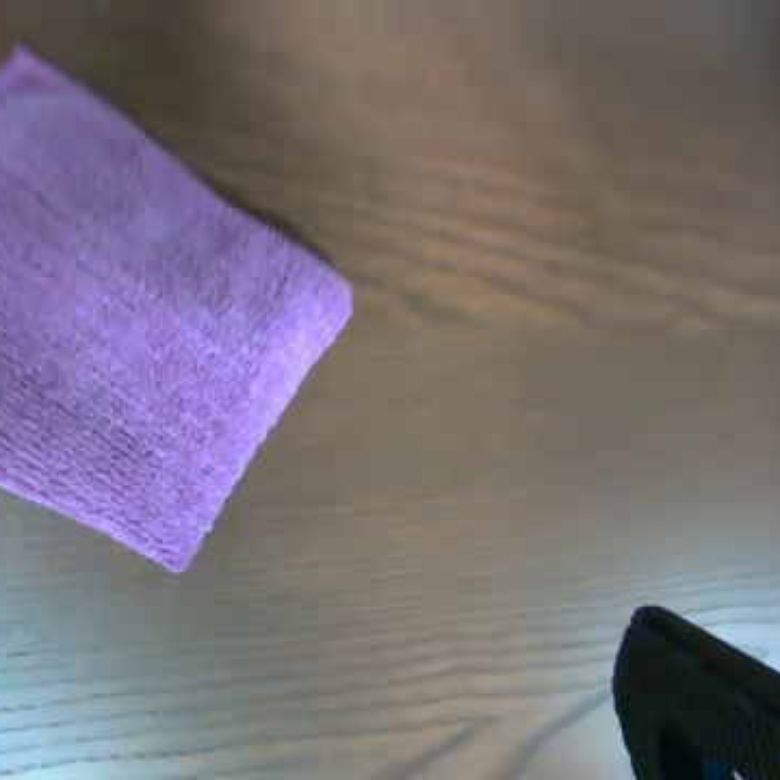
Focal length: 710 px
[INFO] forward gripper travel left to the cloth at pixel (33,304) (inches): 5
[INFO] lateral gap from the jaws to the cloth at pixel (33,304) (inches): 3 to the left
